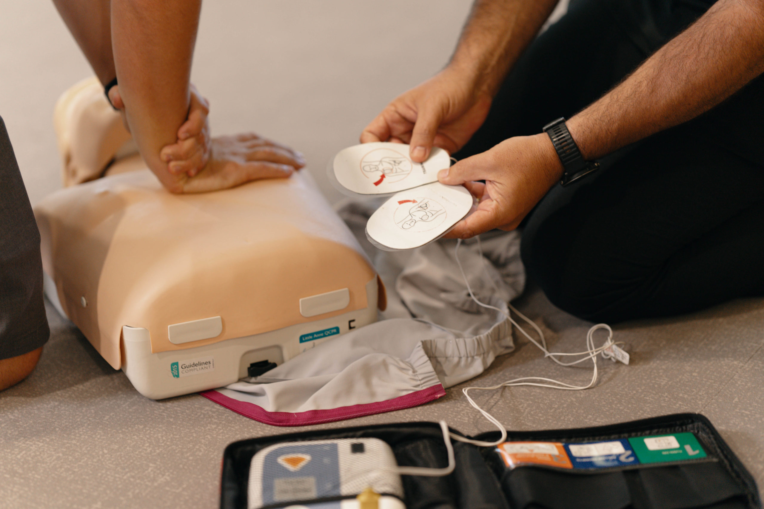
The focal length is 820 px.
Operator: How much is the distance from the black wristwatch located at (568,153) to the gray fabric clothing located at (405,329)? Measure in metres.
Robot: 0.296 m
